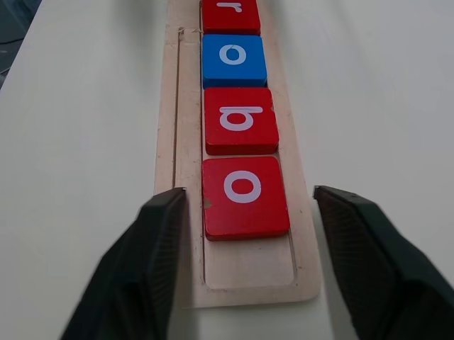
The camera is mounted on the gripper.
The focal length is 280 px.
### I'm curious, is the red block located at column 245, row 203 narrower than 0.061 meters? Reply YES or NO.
YES

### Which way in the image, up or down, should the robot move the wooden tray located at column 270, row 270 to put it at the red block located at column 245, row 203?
up

